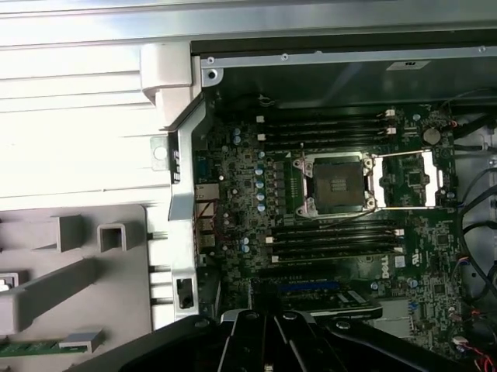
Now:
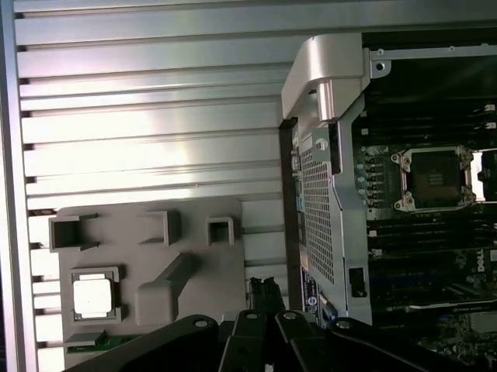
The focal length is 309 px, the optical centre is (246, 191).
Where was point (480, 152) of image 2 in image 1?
[380, 157]
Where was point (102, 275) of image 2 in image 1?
[2, 281]
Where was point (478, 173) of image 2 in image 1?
[380, 179]
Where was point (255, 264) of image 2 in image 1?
[161, 270]
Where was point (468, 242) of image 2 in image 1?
[371, 249]
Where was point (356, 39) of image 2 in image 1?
[184, 47]
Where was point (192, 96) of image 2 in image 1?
[98, 102]
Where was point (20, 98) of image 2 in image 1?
out of view
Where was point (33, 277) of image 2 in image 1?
out of view
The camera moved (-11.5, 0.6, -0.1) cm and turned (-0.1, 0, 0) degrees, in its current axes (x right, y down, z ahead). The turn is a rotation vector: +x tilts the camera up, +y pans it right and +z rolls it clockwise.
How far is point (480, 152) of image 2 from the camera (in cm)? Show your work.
Same point in image 1: (380, 157)
Lens distortion: small
With the camera's turn undone = (380, 157) rotated by (0.1, 0, 0) degrees = (380, 156)
Disparity in x = 380 - 480 = -100 px
Pixels from centre = 380 - 246 = 134 px
Depth = (focal length · move right - pixels from centre · move ahead) / disparity = (309 · (-11.5) - 134 · (-0.1)) / (-100) = (-3553.5 - (-13.4)) / (-100) = -3540.1 / (-100) = 35.4 cm
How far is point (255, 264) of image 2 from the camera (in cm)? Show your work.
Same point in image 1: (161, 270)
Lens distortion: small
With the camera's turn undone = (161, 270) rotated by (0.1, 0, 0) degrees = (161, 269)
Disparity in x = 161 - 255 = -94 px
Pixels from centre = 161 - 246 = -85 px
Depth = (focal length · move right - pixels from centre · move ahead) / disparity = (309 · (-11.5) - (-85) · (-0.1)) / (-94) = (-3553.5 - 8.5) / (-94) = -3562 / (-94) = 37.9 cm
